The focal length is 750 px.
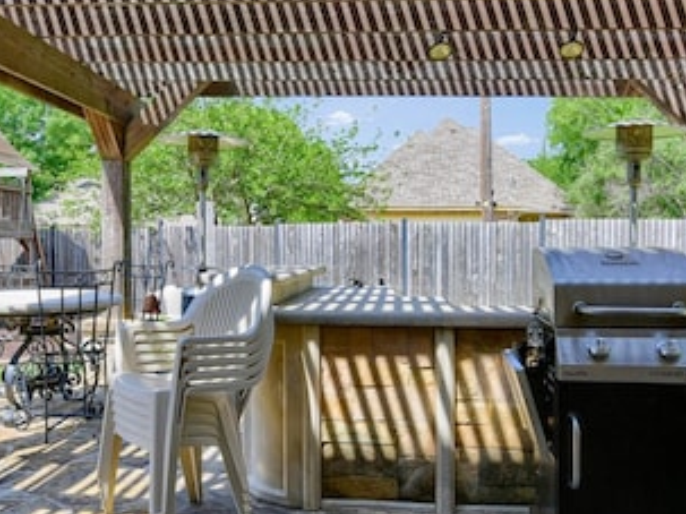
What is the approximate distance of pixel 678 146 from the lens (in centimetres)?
1891

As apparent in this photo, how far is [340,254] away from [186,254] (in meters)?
2.42

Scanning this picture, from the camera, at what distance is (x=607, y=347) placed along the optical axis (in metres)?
2.45

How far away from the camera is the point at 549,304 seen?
8.64 ft

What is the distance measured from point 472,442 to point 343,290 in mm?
1511

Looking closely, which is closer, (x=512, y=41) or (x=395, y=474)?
(x=395, y=474)

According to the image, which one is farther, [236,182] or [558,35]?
[236,182]

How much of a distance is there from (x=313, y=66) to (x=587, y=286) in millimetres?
4004

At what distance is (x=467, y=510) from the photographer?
10.7ft

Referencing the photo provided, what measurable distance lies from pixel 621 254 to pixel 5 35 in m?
3.61

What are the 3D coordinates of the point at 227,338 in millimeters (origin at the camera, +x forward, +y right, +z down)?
(2866, -444, 311)

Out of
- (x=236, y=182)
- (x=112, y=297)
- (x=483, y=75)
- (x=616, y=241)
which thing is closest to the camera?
(x=112, y=297)

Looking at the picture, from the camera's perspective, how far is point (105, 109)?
5993 millimetres

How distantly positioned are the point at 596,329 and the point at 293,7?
3140mm

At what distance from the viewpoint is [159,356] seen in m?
3.35

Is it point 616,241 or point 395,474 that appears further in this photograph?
point 616,241

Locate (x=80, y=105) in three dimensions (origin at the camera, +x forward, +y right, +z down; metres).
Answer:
(5.64, -2.01, -1.16)

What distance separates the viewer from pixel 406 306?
138 inches

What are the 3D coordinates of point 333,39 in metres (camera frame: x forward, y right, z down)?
(5.45, -0.07, -1.58)

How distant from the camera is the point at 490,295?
1109cm

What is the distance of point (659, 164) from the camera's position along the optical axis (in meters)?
18.8

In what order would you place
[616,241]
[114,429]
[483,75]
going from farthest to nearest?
[616,241] > [483,75] > [114,429]

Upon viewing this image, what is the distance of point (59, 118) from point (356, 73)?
20.2 meters
